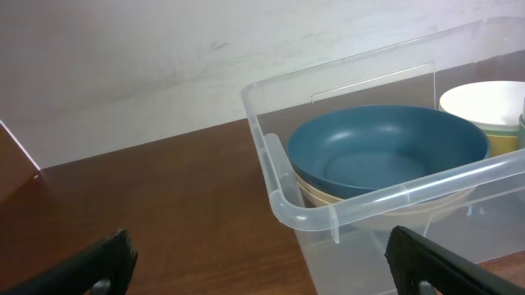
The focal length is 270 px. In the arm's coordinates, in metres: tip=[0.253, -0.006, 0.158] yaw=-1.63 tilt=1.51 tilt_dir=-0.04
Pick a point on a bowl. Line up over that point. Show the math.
Bowl: at (367, 147)
Going straight down, the gripper lands: below the picture
Error right in the picture ≈ 0.115 m
Error up in the picture ≈ 0.255 m
Picture right, in the arm's axes = (cos(yaw), sin(yaw)) = (cos(-1.63), sin(-1.63)) = (-0.059, -0.998)
Picture up, in the arm's axes = (-sin(yaw), cos(yaw)) = (0.998, -0.059)
Move = error right × picture right + error up × picture up = 0.115 × (-0.059, -0.998) + 0.255 × (0.998, -0.059) = (0.248, -0.130) m
Target = tip + move = (0.253, -0.006) + (0.248, -0.130) = (0.501, -0.136) m
Length of the move = √(0.248² + (-0.130)²) = 0.280 m
Lined up to begin with (within 0.02 m)? 0.280 ≥ 0.02, so no
